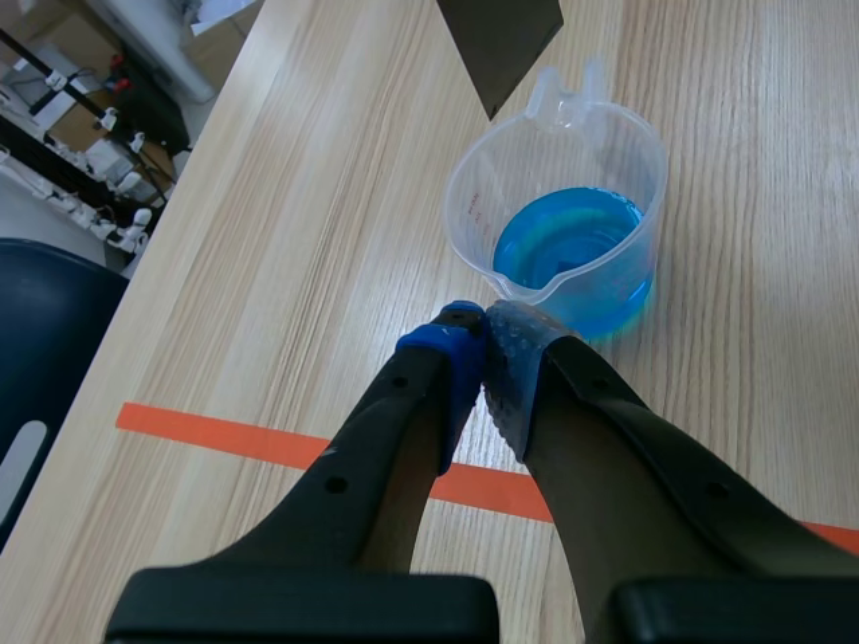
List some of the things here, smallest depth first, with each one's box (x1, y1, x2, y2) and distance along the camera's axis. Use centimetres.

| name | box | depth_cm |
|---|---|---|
| clear plastic beaker | [443, 62, 667, 337] | 25.1 |
| orange tape strip | [117, 402, 859, 555] | 26.5 |
| blue liquid | [494, 188, 652, 338] | 27.8 |
| dark blue chair | [0, 239, 128, 550] | 49.9 |
| cardboard box | [50, 90, 113, 152] | 179.8 |
| cardboard box | [134, 141, 174, 192] | 182.3 |
| cardboard box | [183, 0, 263, 91] | 193.9 |

